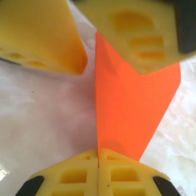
offset fingertips→the orange paper near (134, 108), gripper frame, all three axes
No need to be exact.
28 mm right; 0 mm up; 51 mm forward
